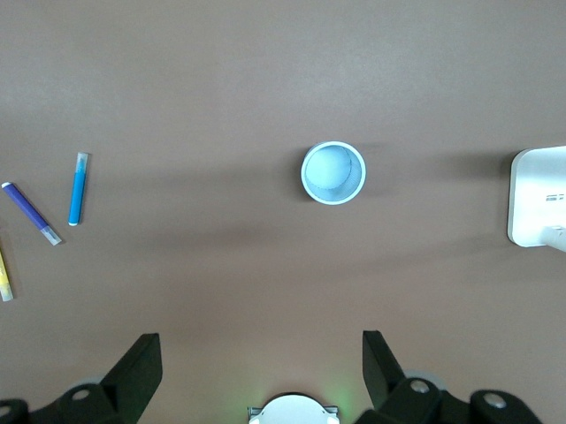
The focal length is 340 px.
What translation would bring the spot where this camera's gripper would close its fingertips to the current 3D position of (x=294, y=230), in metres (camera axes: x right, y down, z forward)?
(0.027, -0.030, 0.444)

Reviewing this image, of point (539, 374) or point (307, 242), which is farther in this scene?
point (539, 374)

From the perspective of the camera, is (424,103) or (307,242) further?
(307,242)

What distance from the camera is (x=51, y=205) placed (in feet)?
1.977

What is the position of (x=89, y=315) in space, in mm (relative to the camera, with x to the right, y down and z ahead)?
(-381, 200, 662)

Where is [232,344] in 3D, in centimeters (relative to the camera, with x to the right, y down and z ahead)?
(-10.5, 26.0, 67.4)

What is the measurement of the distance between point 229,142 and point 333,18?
250 mm

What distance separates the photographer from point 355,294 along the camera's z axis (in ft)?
2.097

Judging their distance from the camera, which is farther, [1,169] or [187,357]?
[187,357]

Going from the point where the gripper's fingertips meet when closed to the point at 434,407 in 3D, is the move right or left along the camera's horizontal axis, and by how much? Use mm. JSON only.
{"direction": "right", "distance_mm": 53}

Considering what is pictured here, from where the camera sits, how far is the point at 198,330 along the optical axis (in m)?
0.667

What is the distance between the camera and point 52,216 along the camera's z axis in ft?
1.996

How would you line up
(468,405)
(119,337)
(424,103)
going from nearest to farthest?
(468,405) → (424,103) → (119,337)

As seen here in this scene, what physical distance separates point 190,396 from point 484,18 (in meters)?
0.864

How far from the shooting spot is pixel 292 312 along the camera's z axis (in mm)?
652

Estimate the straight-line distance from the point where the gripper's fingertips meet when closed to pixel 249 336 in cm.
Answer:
53.8

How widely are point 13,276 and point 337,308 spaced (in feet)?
2.021

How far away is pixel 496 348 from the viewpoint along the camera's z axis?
66.4 cm

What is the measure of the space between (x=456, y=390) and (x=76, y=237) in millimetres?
800

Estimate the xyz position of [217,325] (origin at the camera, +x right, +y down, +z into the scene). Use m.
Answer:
(-0.130, 0.218, 0.663)

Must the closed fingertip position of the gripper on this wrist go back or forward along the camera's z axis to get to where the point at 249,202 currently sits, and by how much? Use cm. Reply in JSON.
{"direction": "forward", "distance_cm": 43.2}

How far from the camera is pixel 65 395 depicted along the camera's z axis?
0.103 m

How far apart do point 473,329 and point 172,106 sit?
2.235ft

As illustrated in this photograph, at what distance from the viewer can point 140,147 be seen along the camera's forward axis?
57.3 cm

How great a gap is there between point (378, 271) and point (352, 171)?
0.645 feet

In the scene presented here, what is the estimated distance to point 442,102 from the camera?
1.788ft

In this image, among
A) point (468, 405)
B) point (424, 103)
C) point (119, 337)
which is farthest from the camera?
point (119, 337)
